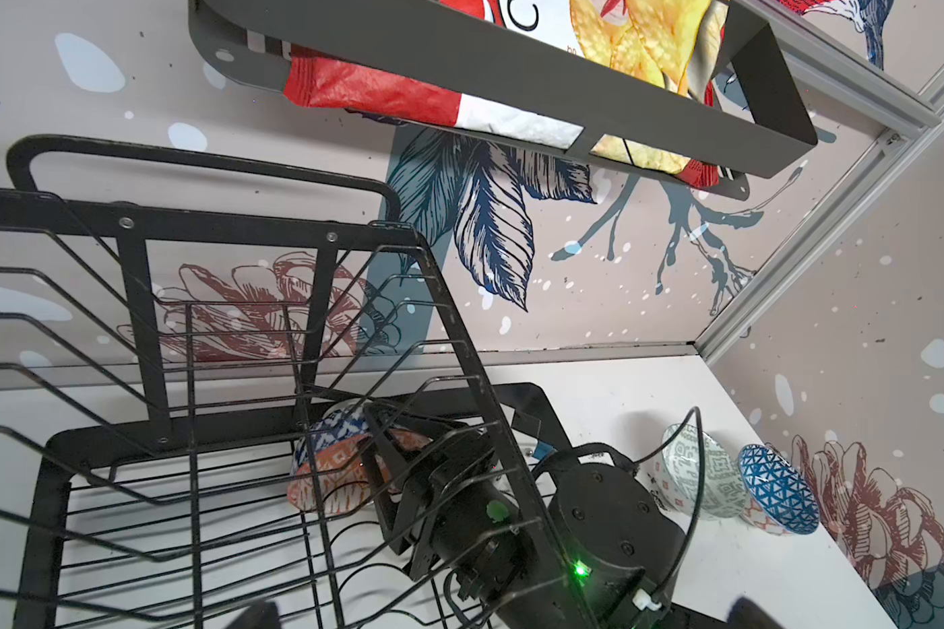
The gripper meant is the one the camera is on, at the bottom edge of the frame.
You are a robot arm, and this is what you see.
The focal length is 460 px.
1. For alignment with the dish rack at pixel (x=77, y=525), what lateral step should the arm take (cm)? Reply in plain English.
Should be 29.3 centimeters to the left.
2. Tell me whether the jaws would still fall short of the dish rack at pixel (x=77, y=525) once pushed 37 centimeters along their axis. True or false?
False
